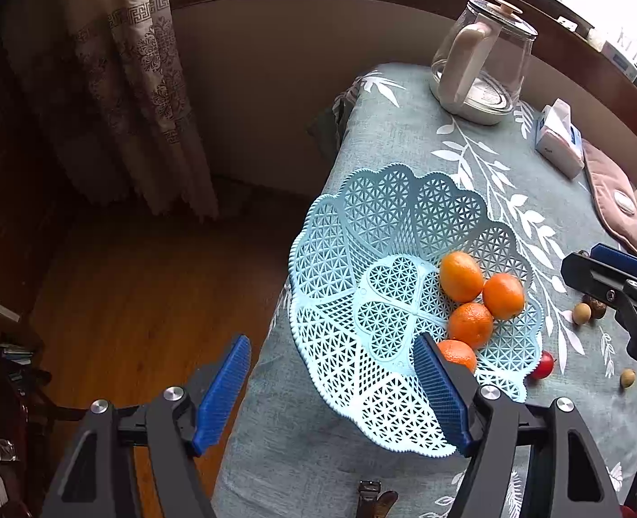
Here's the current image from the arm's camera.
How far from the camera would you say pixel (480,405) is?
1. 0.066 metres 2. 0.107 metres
1. 0.066 metres
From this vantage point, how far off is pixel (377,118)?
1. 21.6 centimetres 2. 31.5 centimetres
2. 31.5 centimetres
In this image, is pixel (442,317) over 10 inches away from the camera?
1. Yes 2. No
2. No
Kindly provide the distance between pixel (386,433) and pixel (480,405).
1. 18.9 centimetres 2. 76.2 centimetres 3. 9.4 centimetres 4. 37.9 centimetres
3. 9.4 centimetres
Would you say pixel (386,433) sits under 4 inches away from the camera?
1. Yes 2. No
2. No
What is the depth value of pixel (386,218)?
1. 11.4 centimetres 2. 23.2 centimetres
2. 23.2 centimetres
